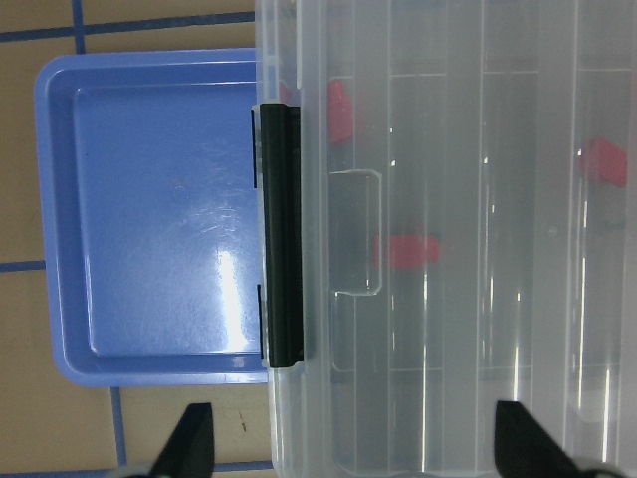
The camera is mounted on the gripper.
What is the depth value of the spot at x=78, y=332? Roughly is fine. 49 centimetres
Along the camera's depth axis, how much farther is the spot at x=86, y=98 than the spot at x=546, y=457? Roughly is fine. 36 centimetres
What's the straight distance from the spot at x=123, y=405 over to the spot at x=111, y=66? Roughly is fine. 35 centimetres
What is the distance between the camera and the spot at x=40, y=201? Roughly is fine. 49 centimetres
